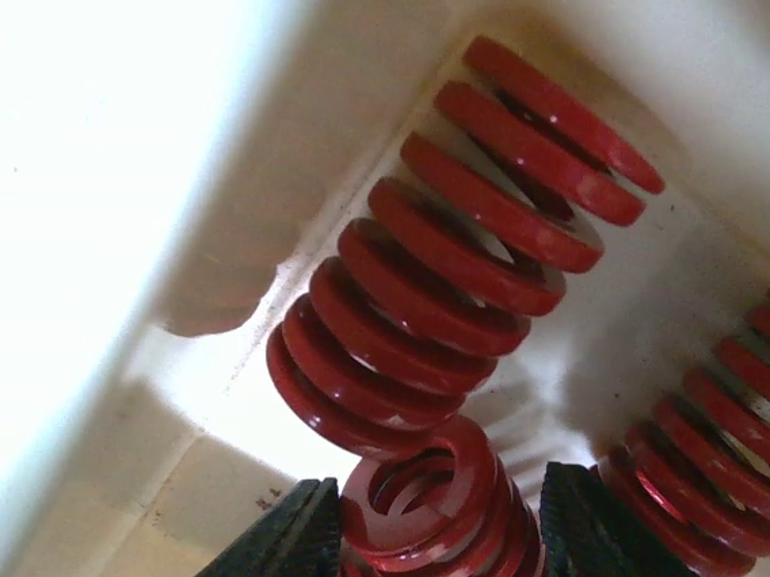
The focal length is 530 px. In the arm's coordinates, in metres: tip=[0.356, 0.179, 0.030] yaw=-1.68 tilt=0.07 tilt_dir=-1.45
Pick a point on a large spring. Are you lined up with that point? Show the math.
Large spring: at (403, 323)
Going straight down, the gripper lands at: (433, 496)
Offset right in the image: about -0.004 m
Offset up in the image: about 0.039 m
Image right, in the arm's axes = (cos(yaw), sin(yaw)) = (cos(-1.68), sin(-1.68)) = (-0.109, -0.994)
Image up, in the arm's axes = (-sin(yaw), cos(yaw)) = (0.994, -0.109)
Move = offset right * image right + offset up * image up = -0.004 * (-0.109, -0.994) + 0.039 * (0.994, -0.109) = (0.039, 0.000) m
New position = tip + move = (0.356, 0.179) + (0.039, 0.000) = (0.395, 0.179) m
Length of the move = sqrt(0.039^2 + 0.000^2) = 0.039 m
Lined up (within 0.02 m)? 0.039 >= 0.02, so no
